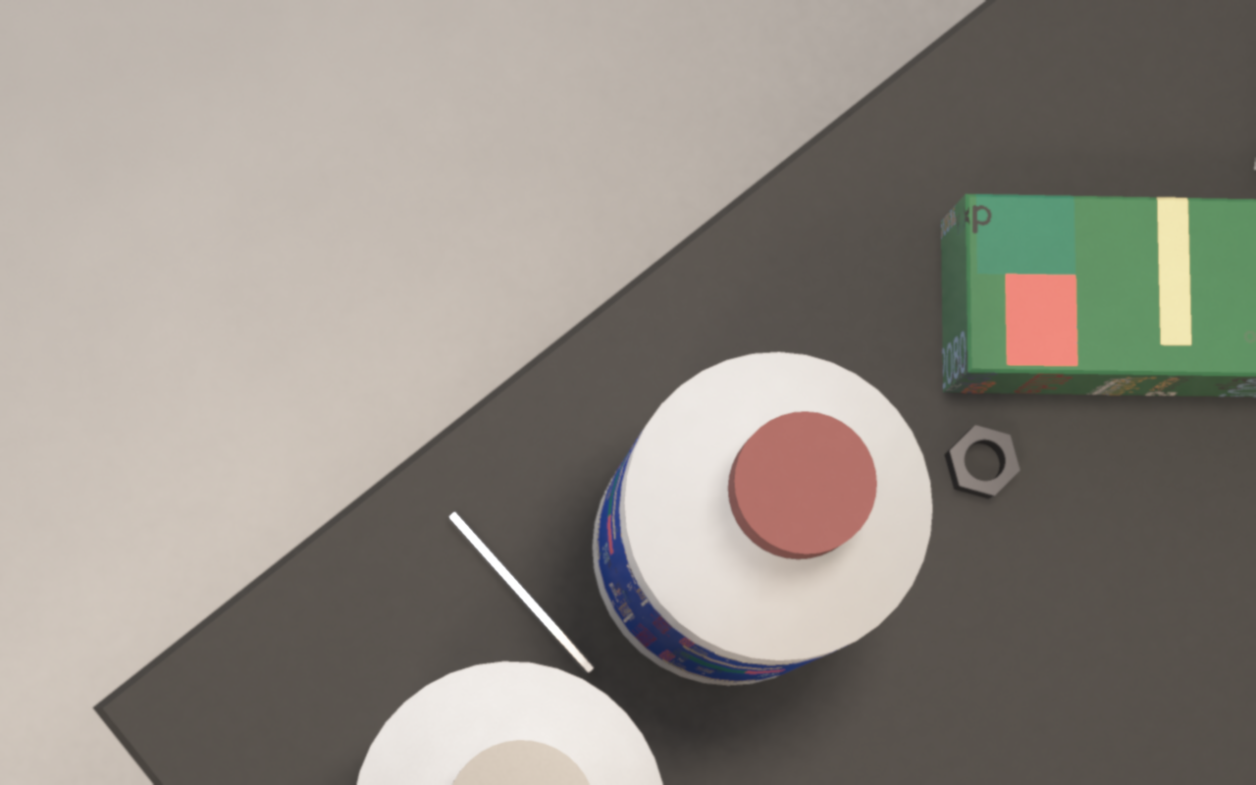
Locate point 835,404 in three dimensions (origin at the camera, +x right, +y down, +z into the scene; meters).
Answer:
(0.045, 0.003, 0.699)

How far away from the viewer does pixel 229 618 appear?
2.607 feet

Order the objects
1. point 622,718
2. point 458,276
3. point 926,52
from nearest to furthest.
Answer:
point 622,718, point 926,52, point 458,276

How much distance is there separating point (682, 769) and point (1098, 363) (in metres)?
0.145

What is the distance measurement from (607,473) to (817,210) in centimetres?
8.7

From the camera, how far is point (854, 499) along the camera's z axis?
667 millimetres

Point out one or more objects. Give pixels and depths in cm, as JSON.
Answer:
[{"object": "bottle", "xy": [762, 520], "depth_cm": 66.4}]

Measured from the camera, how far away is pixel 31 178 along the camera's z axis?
1719 millimetres

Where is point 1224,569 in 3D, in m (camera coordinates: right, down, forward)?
(0.153, 0.045, 0.817)

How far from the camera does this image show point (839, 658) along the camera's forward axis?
31.72 inches

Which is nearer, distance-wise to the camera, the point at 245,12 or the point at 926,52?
the point at 926,52

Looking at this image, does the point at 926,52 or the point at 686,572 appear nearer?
the point at 686,572

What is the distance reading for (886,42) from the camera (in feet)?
5.805

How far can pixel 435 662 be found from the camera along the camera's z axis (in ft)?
2.616

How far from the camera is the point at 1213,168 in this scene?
32.78 inches

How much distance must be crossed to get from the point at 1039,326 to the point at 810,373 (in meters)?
0.100

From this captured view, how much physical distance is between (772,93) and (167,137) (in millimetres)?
332

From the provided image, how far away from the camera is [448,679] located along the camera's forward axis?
683 millimetres
